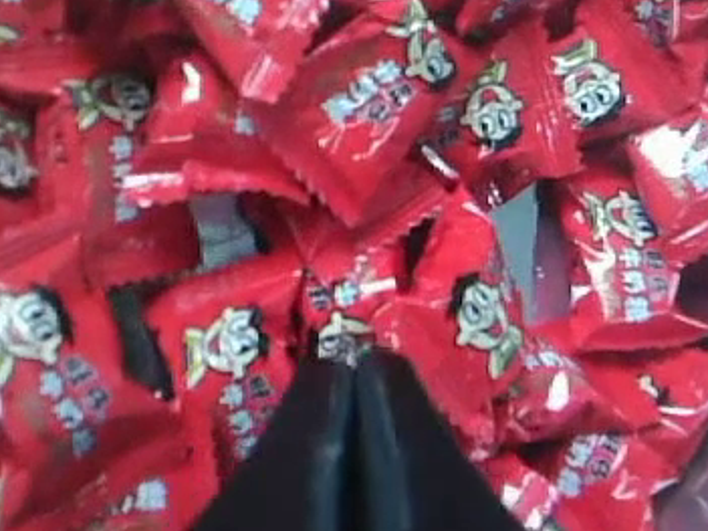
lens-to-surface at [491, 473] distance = 172 millimeters.
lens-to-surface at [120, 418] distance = 149 millimeters.
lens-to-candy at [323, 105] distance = 160 millimeters.
